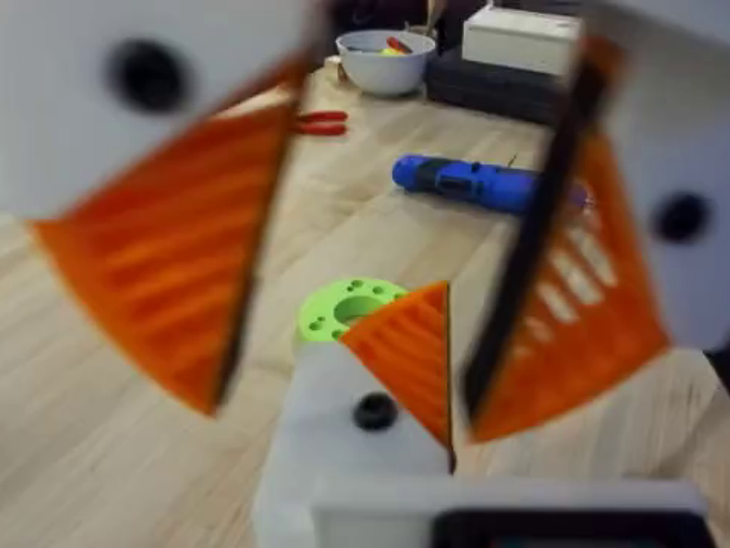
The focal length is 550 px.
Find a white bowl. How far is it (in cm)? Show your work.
Pixel: (384, 61)
Edge pixels: (341, 63), (426, 63)
Apparent size = 426 - 341 = 85 px
Physical size ≈ 12.7 cm
Distance from the camera = focal length × physical size / apparent size = 550 × 12.7 / 85 = 82.2 cm
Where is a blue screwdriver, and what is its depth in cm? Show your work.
Pixel: (470, 180)
Edge pixels: (458, 201), (465, 162)
Apparent size = √((465 - 458)² + (201 - 162)²) = 40 px
Physical size ≈ 4.1 cm
Distance from the camera = focal length × physical size / apparent size = 550 × 4.1 / 40 = 56.4 cm
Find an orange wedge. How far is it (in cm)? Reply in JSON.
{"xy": [409, 350], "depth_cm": 18.4}
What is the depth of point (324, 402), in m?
0.165
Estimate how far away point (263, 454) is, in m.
0.331
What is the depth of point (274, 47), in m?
0.085
